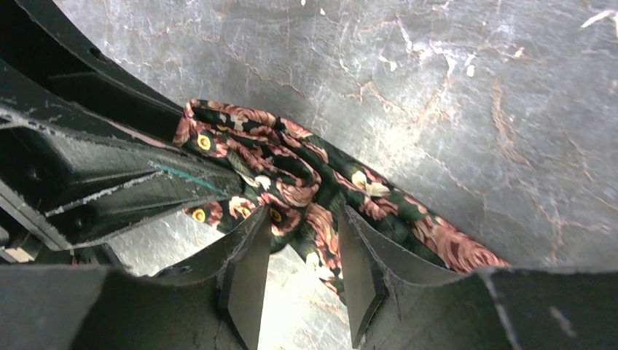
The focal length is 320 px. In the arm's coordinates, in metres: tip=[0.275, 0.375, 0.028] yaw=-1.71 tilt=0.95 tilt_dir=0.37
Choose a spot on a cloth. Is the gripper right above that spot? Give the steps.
Cloth: pixel (303, 178)
Spot straight below the gripper: (304, 211)
Gap right in the picture ≈ -0.002 m
Gap up in the picture ≈ 0.016 m
Picture right, in the arm's axes = (cos(yaw), sin(yaw)) = (cos(-1.71), sin(-1.71)) = (-0.139, -0.990)
Picture up, in the arm's axes = (-sin(yaw), cos(yaw)) = (0.990, -0.139)
Move = gap right × picture right + gap up × picture up = -0.002 × (-0.139, -0.990) + 0.016 × (0.990, -0.139) = (0.016, 0.000) m
New position = tip + move = (0.275, 0.375) + (0.016, 0.000) = (0.291, 0.375) m
Distance to move = √(0.016² + 0.000²) = 0.016 m
Lined up (within 0.02 m)? 0.016 < 0.02, so yes
